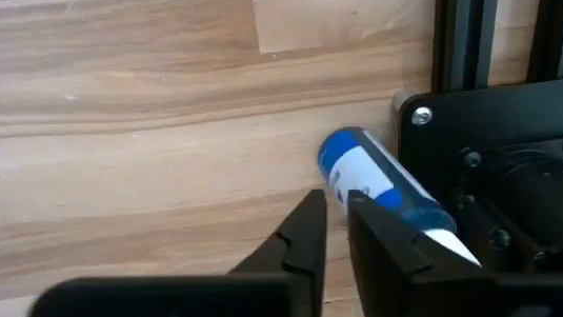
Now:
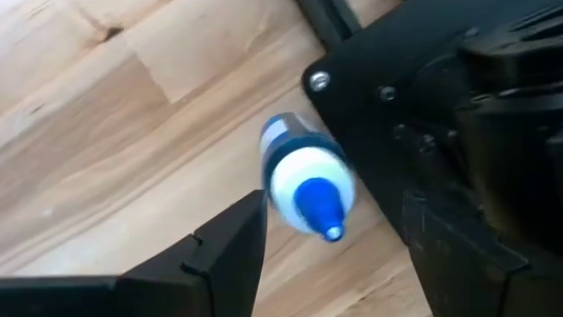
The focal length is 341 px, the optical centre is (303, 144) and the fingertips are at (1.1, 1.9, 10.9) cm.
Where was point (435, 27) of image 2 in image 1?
[547, 120]
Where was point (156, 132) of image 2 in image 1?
[228, 72]
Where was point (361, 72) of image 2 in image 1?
[461, 126]
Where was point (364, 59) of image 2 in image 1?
[471, 116]
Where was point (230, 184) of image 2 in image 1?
[276, 157]
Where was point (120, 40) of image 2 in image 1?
out of view
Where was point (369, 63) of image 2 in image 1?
[473, 123]
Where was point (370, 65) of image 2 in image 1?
[473, 125]
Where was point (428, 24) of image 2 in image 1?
[544, 114]
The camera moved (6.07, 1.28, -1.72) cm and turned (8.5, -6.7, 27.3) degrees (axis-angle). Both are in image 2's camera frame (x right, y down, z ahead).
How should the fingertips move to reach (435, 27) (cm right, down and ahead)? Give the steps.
In image 1: (547, 120)
Lens distortion: small
Without the rotation = (547, 120) rotated by (-8.5, 6.7, -27.3) degrees = (574, 43)
Shift in x = 574 − 435 = 139 px
Pixels from centre = 574 − 303 = 271 px
Depth = (focal length × move right − pixels from centre × move ahead) ÷ shift = (341 × 6.07 − 271 × (-1.72)) ÷ 139 = (2069.87 − (-466.12)) ÷ 139 = 2535.99 ÷ 139 = 18.2 cm
Right of the camera = (x − centre x) × depth ÷ focal length = (435 − 303) × 18.2 ÷ 341 = 7.0 cm
Down from the camera = (y − centre y) × depth ÷ focal length = (27 − 144) × 18.2 ÷ 341 = -6.2 cm
Offset = (right, down, depth) − fingertips = (7.0, -6.2, 18.2) − (1.1, 1.9, 10.9) = (5.9, -8.1, 7.3) cm
If I closed now, would that point be between the fingertips? no
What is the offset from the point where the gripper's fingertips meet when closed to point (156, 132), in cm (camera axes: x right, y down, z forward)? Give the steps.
In image 1: (228, 72)
Lens distortion: small
Without the rotation = (228, 72) rotated by (-8.5, 6.7, -27.3) degrees = (256, 154)
Shift in x = 256 − 156 = 100 px
Pixels from centre = 256 − 303 = -47 px
Depth = (focal length × move right − pixels from centre × move ahead) ÷ shift = (341 × 6.07 − (-47) × (-1.72)) ÷ 100 = (2069.87 − 80.84) ÷ 100 = 1989.03 ÷ 100 = 19.9 cm
Right of the camera = (x − centre x) × depth ÷ focal length = (156 − 303) × 19.9 ÷ 341 = -8.6 cm
Down from the camera = (y − centre y) × depth ÷ focal length = (132 − 144) × 19.9 ÷ 341 = -0.7 cm
Offset = (right, down, depth) − fingertips = (-8.6, -0.7, 19.9) − (1.1, 1.9, 10.9) = (-9.7, -2.6, 9.0) cm
If I closed now, would that point be between the fingertips? no
